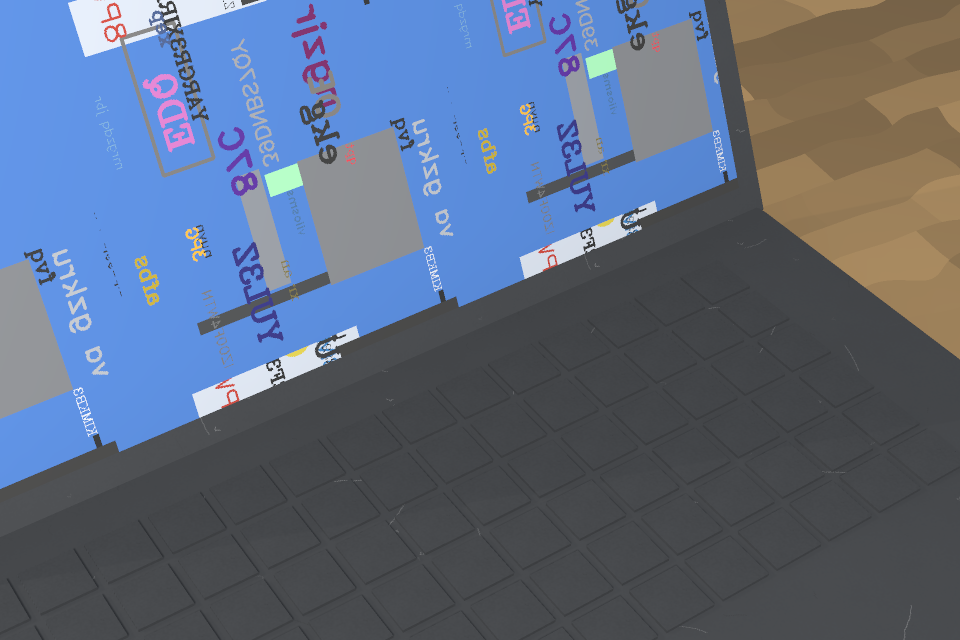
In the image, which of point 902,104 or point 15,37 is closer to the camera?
point 15,37

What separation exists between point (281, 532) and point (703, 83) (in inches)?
8.27

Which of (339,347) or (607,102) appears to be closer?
(339,347)

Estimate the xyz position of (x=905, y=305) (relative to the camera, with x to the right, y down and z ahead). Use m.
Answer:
(0.142, -0.005, 0.545)

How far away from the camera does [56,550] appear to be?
17.53 inches

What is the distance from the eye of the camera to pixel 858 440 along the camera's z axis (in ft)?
1.57

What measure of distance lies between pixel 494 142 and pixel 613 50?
0.05 meters

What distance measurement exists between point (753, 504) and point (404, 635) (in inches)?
4.19

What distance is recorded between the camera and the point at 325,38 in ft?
1.55

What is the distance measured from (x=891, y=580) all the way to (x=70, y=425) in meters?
0.23

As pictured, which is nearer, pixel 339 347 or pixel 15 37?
pixel 15 37

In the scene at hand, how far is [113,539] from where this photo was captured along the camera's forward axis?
44.7cm

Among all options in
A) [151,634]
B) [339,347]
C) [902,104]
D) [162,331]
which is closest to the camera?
[151,634]

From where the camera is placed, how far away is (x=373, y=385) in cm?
49.6

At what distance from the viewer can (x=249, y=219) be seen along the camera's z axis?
1.539ft

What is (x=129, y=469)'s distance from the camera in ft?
1.52

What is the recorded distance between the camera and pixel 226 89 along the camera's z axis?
0.46m

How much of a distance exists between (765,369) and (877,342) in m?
0.04

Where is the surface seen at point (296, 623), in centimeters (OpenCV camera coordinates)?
(-4.8, 7.9, 42.7)

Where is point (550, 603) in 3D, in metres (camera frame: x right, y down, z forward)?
(0.019, 0.075, 0.433)

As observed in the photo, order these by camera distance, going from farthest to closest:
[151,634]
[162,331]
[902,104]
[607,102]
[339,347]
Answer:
[902,104] > [607,102] > [339,347] > [162,331] > [151,634]

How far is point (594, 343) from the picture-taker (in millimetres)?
509

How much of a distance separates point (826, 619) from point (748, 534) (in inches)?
1.31
